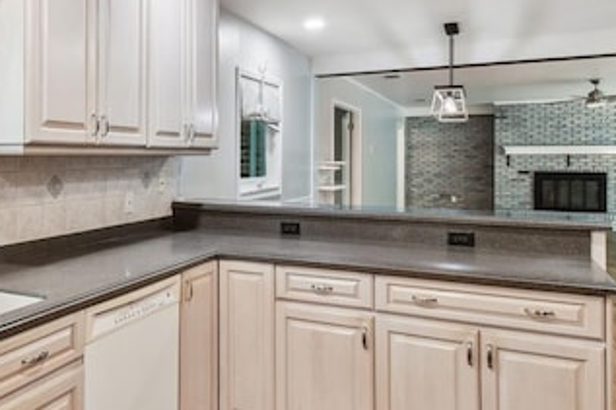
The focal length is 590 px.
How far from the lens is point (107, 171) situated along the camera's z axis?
112 inches

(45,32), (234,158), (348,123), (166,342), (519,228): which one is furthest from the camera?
(348,123)

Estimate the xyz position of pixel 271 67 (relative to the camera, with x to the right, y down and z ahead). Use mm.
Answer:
(-322, -1172, 4935)

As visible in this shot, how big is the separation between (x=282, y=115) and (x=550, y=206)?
7851mm

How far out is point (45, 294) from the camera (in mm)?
1808

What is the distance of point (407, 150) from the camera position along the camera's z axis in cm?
1243

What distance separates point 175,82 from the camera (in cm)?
287

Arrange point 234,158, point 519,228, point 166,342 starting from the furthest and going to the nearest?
point 234,158 > point 519,228 > point 166,342

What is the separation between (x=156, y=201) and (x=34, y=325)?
174 cm

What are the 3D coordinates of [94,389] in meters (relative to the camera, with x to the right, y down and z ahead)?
(-0.70, 0.60, 1.90)

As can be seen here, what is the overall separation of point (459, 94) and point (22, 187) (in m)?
3.44

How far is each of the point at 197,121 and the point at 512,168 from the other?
947 cm

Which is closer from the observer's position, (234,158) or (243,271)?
(243,271)

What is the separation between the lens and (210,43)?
10.5ft

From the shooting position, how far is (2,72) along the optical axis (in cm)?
191

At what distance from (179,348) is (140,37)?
1377mm

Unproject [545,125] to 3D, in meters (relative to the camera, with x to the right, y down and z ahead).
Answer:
(4.10, -1.48, 11.46)

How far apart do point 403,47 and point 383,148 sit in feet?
17.0

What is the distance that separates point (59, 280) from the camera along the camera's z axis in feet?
6.57

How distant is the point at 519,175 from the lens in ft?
38.0

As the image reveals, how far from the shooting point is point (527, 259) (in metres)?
2.78

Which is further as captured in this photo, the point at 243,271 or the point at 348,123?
the point at 348,123

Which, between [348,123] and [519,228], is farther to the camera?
[348,123]
